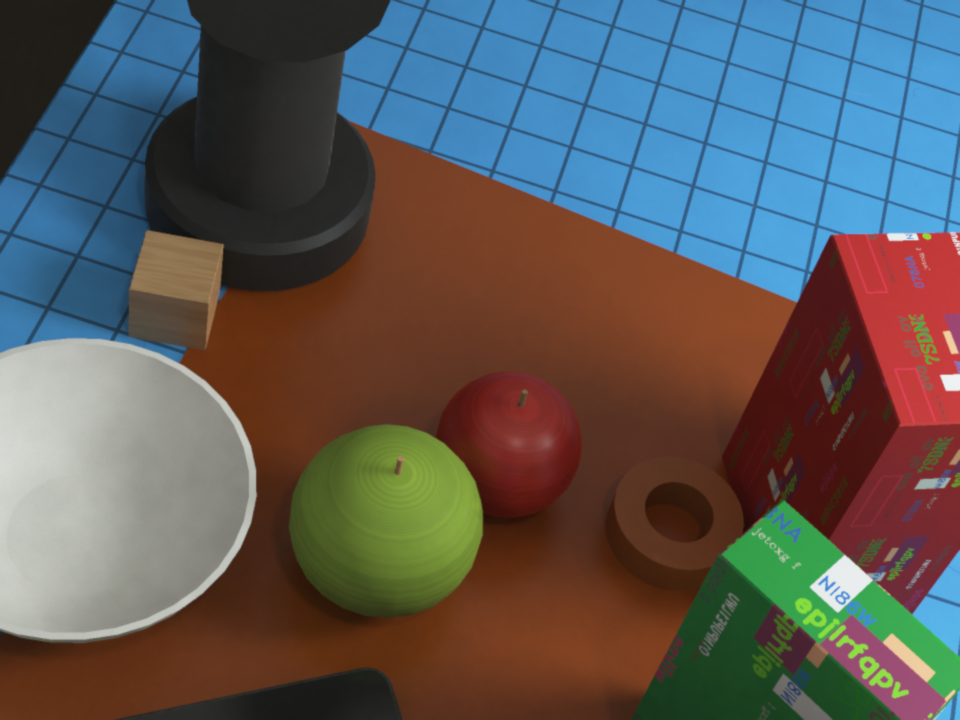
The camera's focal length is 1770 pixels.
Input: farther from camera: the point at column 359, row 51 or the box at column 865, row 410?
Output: point at column 359, row 51
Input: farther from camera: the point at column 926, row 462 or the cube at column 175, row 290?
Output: cube at column 175, row 290
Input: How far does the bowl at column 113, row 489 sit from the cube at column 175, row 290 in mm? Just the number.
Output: 96
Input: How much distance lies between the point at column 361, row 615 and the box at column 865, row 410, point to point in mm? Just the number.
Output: 232
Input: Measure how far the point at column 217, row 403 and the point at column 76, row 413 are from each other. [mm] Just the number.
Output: 68
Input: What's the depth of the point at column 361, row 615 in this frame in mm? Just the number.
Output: 764
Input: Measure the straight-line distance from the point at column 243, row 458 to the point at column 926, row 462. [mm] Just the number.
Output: 280
